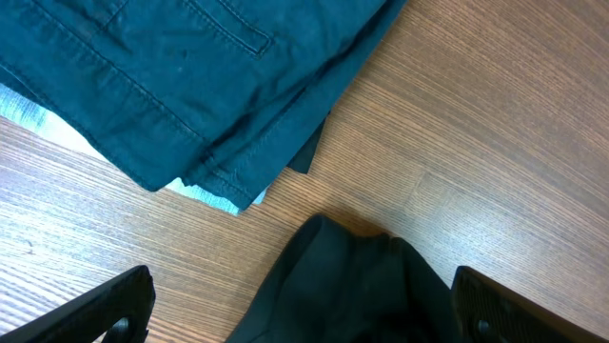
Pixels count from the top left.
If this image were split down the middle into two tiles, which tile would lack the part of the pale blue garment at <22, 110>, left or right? right
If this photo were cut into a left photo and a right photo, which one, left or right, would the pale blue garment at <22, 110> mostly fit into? left
